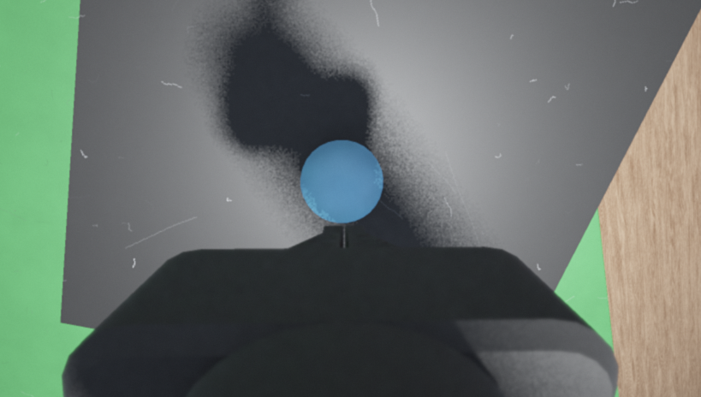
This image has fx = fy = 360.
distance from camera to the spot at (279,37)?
approximately 24.5 cm
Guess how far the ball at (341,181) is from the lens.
approximately 22.1 cm
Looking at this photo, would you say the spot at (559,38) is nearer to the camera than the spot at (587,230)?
yep
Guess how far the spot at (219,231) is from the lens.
approximately 28.6 cm
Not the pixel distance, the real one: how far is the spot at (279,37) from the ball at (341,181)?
approximately 11.1 cm
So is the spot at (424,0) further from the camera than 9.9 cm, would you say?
yep
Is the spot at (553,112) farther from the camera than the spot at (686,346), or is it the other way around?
the spot at (686,346)
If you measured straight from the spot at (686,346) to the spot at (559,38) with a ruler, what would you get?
approximately 142.9 cm
